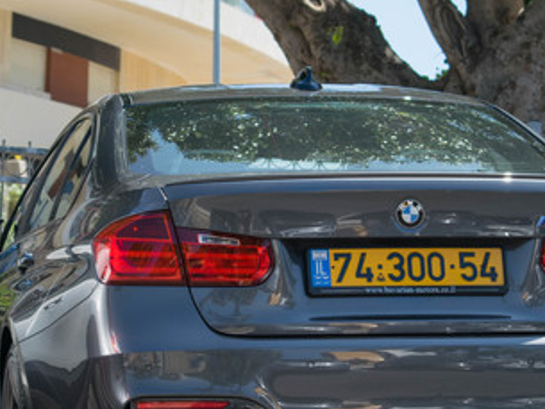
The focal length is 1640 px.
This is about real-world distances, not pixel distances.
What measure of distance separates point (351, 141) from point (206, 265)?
875 millimetres

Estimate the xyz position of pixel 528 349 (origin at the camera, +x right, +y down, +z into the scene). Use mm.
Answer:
(702, 398, 4545)

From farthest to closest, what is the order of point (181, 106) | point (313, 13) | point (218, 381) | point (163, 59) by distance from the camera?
point (163, 59) > point (313, 13) > point (181, 106) > point (218, 381)

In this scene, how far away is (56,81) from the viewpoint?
33.8 m

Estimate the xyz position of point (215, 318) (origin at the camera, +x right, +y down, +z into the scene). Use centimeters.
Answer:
(-15, 31, 443)

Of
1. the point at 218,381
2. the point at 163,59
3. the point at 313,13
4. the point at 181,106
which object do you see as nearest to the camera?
the point at 218,381

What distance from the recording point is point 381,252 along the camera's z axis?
4.57 meters

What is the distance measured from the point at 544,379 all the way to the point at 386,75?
770 cm

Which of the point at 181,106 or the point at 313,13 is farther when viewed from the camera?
the point at 313,13

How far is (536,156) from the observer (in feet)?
17.4

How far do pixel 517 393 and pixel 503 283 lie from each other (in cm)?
32

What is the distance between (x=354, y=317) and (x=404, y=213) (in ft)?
1.08

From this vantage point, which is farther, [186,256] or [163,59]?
[163,59]

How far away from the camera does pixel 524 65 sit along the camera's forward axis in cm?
1191

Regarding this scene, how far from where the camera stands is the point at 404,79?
12.1m

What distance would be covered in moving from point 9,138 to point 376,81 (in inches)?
818

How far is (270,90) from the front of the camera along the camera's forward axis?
5.81 m

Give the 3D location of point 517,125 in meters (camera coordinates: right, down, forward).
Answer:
(0.83, -0.27, 5.65)

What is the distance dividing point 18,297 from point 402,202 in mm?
1422

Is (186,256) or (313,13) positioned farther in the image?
(313,13)

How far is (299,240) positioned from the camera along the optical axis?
452cm

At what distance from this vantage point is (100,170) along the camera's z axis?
509cm

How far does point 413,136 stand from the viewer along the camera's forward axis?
207 inches
